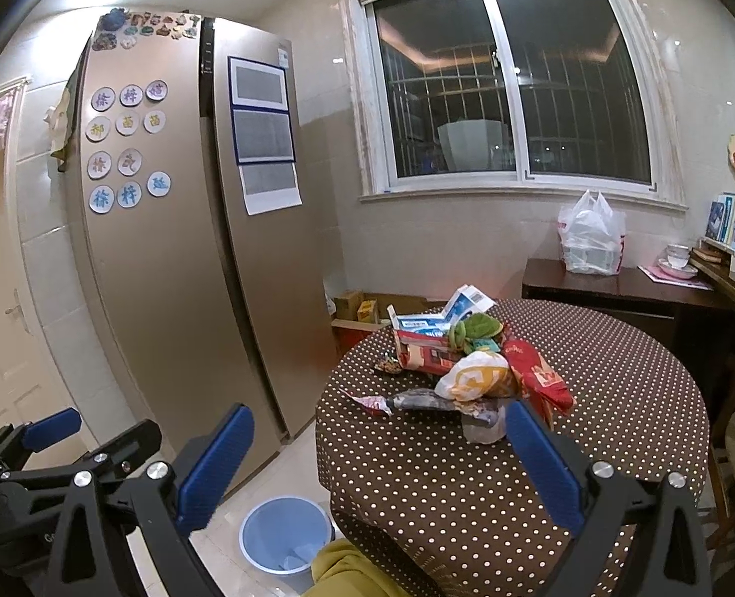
<question>what is distance between the white plastic bag at 594,243 and the torn red wrapper at 374,403
[centimeters] A rough figure will do. Don't use digits.</question>
<answer>one hundred three centimetres</answer>
<question>what is distance between the spot at pixel 231,538 and the round table at 597,400
[centimeters] A rough figure will do. Don't use digits.</question>
<answer>one hundred fourteen centimetres</answer>
<question>what is distance between the spot at pixel 604,176 and the spot at pixel 334,262
[centimeters] A rough figure will do. Don't use digits.</question>
<answer>one hundred fifty-three centimetres</answer>
<question>what is distance between the spot at pixel 163,334 and the spot at pixel 235,139
[centimeters] A rough figure will do. Don't use digits.</question>
<answer>sixty-eight centimetres</answer>
<question>what is distance between the spot at pixel 481,540 and the spot at pixel 502,226
[centimeters] A rough figure will do. Don't use digits.</question>
<answer>one hundred thirty-one centimetres</answer>
<question>Estimate the camera's range to the round table at 597,400. [centimeters] A rough figure will do. Don't use digits.</question>
<answer>twenty-nine centimetres</answer>
